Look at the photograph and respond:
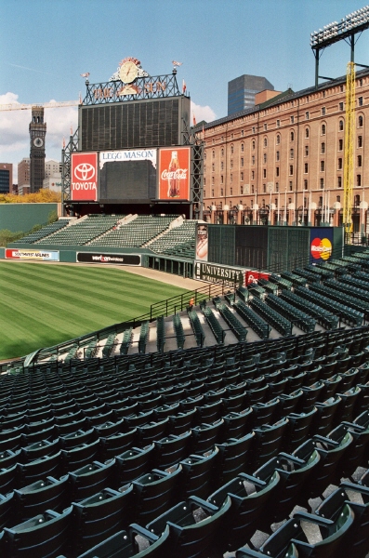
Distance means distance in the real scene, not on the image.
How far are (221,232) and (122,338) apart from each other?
21558 mm

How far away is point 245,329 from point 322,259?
1313 centimetres

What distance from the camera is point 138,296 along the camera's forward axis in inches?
1575

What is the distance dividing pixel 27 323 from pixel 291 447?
25342mm

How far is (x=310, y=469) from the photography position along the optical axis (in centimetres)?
493

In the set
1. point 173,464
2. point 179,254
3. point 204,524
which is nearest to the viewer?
point 204,524

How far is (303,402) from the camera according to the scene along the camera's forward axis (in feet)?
26.3

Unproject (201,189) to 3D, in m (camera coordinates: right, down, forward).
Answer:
(2.09, -11.20, 66.25)

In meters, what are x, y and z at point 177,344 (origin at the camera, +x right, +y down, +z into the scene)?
(-0.32, 2.80, 22.69)

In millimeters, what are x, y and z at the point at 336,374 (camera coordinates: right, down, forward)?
(2841, 1786, 9945)

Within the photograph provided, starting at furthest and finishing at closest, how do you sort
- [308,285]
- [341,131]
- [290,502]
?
1. [341,131]
2. [308,285]
3. [290,502]

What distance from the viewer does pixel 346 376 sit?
9016 mm

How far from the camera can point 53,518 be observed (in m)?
4.27

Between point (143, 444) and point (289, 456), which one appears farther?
point (143, 444)

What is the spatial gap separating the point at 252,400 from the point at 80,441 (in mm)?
2977

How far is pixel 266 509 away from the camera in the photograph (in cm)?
471

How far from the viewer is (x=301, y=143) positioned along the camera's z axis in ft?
238

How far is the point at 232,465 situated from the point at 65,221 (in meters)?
72.3

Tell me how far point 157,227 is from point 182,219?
3351 mm

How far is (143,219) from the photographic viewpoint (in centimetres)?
7019

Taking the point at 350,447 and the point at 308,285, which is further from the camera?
the point at 308,285

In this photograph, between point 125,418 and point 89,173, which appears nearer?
point 125,418

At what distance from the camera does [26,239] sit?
240 ft
